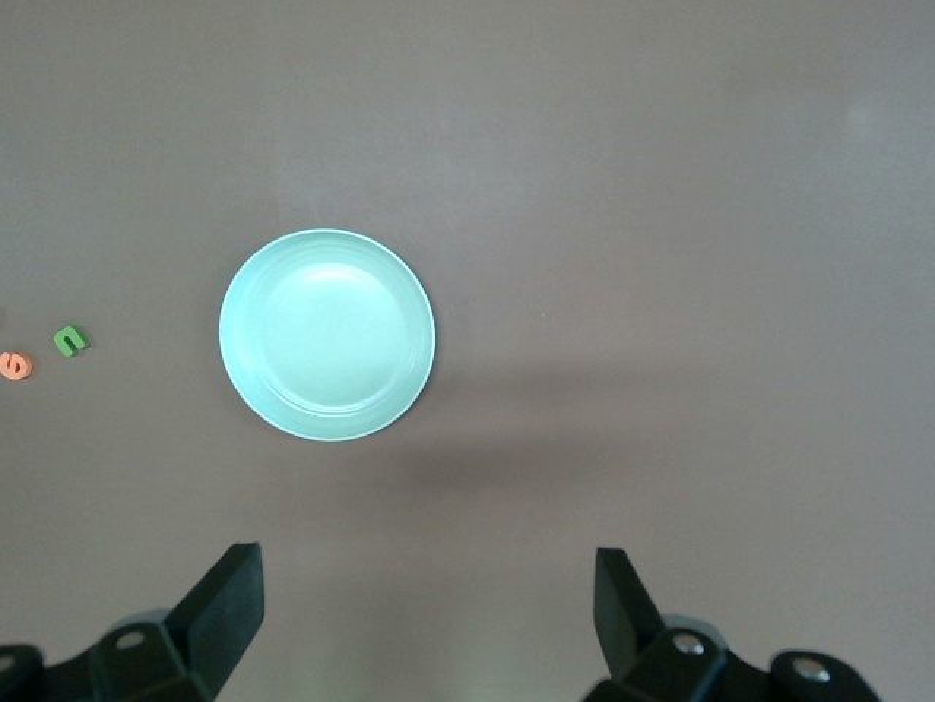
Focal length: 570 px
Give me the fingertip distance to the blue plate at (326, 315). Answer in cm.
Approximately 40.9 cm
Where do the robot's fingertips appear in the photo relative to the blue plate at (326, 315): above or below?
Below
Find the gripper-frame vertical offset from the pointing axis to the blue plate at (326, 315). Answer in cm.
Up 5.2 cm
